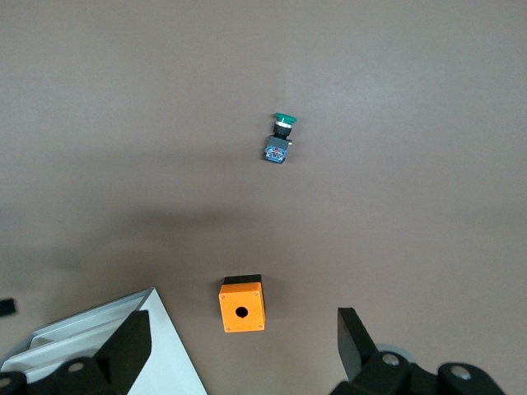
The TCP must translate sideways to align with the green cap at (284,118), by 4 centimeters to the right.
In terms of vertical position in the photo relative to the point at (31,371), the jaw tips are further up.
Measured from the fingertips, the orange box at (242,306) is 41 centimeters away.
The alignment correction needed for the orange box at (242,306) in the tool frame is 3 centimeters to the left and 17 centimeters down.
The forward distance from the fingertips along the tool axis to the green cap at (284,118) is 37 centimeters.
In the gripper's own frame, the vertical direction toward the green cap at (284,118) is up.
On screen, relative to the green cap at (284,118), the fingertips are lower.
